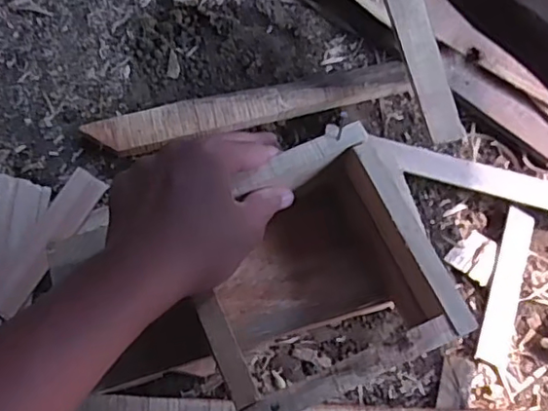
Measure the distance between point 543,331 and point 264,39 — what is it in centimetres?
38.5

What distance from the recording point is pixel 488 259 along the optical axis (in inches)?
22.33

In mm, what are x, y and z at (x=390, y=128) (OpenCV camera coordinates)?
(117, -78, 614)

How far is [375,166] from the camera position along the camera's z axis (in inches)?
15.80

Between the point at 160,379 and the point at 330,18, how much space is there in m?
0.40

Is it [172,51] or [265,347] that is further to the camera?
[172,51]

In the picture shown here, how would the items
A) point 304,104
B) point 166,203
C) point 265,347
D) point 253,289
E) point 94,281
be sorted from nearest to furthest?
point 94,281 → point 166,203 → point 253,289 → point 265,347 → point 304,104

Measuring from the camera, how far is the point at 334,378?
35.1cm

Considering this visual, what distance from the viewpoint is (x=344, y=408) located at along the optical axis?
501 mm

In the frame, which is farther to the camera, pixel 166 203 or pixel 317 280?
pixel 317 280

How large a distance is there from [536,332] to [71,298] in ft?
1.42

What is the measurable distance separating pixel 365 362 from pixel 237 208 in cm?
11.8

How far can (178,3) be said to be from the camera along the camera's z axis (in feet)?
2.03

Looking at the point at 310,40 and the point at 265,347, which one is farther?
the point at 310,40

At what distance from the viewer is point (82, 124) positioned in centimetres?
57.2

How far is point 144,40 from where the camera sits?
61.0cm

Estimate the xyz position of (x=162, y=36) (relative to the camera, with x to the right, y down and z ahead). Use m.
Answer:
(-0.116, -0.174, 0.614)

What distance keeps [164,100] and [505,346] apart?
1.299ft

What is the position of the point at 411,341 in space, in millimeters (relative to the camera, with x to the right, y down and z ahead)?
(81, 81, 363)

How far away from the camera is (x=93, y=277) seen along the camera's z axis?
0.998ft

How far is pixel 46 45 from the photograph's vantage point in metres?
0.61

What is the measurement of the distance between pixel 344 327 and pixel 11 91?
401 mm

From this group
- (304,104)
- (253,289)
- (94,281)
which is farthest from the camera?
(304,104)
